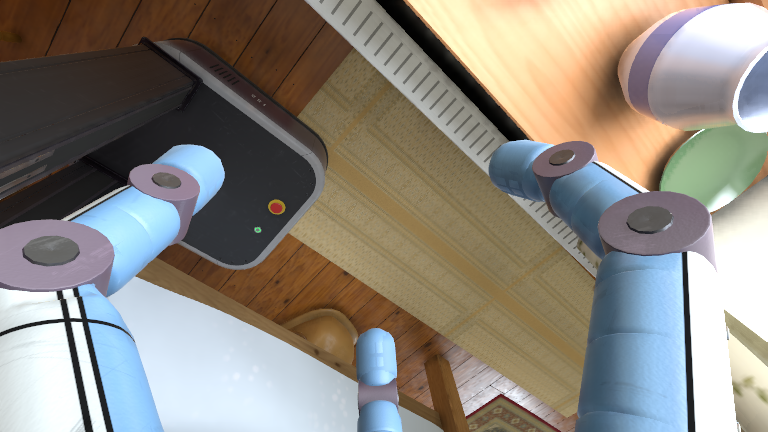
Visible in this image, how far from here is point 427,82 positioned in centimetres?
55.0

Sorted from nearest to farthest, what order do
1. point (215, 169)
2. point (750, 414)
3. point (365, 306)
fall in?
point (215, 169), point (750, 414), point (365, 306)

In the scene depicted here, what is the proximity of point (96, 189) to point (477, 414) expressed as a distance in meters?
2.11

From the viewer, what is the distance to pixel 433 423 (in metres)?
1.46

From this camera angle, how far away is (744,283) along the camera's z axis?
0.45 m

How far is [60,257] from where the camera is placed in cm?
6.1

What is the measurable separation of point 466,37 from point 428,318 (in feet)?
4.67

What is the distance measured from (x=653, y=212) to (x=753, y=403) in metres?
0.42

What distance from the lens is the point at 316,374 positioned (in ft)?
3.71

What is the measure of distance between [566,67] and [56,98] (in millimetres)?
653

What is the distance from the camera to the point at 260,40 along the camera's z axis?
3.347 ft

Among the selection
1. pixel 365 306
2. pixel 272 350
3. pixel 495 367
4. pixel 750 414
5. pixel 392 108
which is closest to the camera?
pixel 750 414

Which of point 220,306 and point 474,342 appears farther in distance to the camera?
point 474,342

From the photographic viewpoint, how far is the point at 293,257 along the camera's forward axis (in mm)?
1399

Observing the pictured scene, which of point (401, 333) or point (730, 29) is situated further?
point (401, 333)

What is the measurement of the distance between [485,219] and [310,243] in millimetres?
695

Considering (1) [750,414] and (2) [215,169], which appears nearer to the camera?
(2) [215,169]

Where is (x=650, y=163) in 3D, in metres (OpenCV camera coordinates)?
(0.356, -0.070, 0.468)

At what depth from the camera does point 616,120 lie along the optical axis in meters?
0.43

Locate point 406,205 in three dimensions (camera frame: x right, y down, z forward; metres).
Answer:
(0.085, -0.040, 1.326)

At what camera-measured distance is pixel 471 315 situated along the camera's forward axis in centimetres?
164.3

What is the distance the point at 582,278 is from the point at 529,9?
4.997 ft

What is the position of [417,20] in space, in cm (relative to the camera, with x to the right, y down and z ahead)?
(5.1, -29.9, 53.6)
